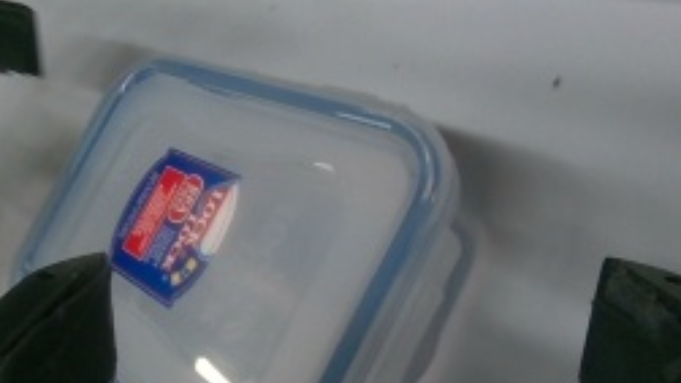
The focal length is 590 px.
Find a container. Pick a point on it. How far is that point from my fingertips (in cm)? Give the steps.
Where the fingertips would meet: pixel (336, 294), depth ≈ 11.2 cm
Container: pixel (242, 267), depth ≈ 13.5 cm
Forward = object depth − fingertip depth = 13.5 − 11.2 = 2.3 cm
Right of the fingertips ≈ -1.9 cm
Down from the fingertips ≈ -0.5 cm
Straight-line distance = √(forward² + right² + down²) = √(2.3² + (-1.9)² + (-0.5)²) = 3.0 cm
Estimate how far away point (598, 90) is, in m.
0.16
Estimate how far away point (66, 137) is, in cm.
28.9
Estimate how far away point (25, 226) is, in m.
0.28
